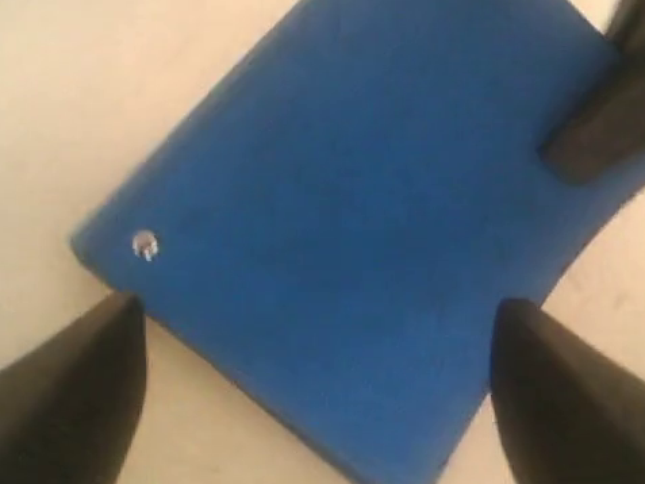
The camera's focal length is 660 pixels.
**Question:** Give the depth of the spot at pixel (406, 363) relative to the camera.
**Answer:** 260 mm or so.

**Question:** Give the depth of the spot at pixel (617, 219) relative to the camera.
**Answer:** 327 mm or so.

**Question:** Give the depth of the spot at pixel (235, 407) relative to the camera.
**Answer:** 260 mm or so.

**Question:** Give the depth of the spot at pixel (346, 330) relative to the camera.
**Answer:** 256 mm or so.

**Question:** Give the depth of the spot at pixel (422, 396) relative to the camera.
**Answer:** 262 mm or so.

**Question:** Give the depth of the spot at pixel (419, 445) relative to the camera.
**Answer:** 261 mm or so.

